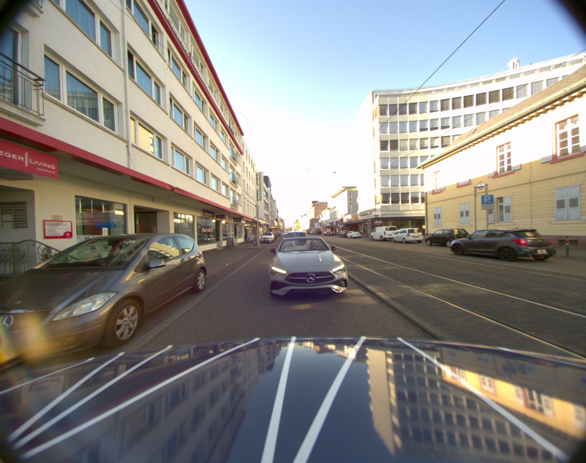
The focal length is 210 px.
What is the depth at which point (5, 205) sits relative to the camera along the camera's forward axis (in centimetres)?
516

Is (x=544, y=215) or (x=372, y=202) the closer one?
(x=544, y=215)

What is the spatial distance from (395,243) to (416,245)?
13.2 ft

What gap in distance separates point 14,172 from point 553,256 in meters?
15.7

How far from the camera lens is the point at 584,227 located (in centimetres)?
1155

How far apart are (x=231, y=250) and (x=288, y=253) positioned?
12980mm

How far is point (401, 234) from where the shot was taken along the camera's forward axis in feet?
74.3

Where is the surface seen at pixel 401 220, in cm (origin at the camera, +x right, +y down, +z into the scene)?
(2288, -289, 4392)

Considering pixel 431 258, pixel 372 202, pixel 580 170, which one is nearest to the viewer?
pixel 431 258

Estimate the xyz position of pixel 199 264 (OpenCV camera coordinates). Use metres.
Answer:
(-2.55, 0.83, 5.54)

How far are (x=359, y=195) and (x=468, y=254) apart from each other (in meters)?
38.5

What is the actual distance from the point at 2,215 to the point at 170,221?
616cm

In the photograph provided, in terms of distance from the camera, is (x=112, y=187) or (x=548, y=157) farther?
(x=548, y=157)

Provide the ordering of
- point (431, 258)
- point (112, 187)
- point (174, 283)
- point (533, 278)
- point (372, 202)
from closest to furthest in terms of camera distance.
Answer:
point (174, 283)
point (533, 278)
point (112, 187)
point (431, 258)
point (372, 202)

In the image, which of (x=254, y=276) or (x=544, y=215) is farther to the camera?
(x=544, y=215)

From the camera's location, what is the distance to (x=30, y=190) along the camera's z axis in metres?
5.17

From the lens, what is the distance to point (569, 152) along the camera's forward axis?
12.2 m

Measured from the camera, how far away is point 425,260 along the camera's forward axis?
32.6 feet

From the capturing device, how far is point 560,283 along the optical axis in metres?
5.69

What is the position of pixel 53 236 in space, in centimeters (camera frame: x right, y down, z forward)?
(-661, 8, 566)

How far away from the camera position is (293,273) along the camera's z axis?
4351 millimetres

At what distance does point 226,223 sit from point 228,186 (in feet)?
14.7

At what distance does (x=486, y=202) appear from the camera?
13351 millimetres
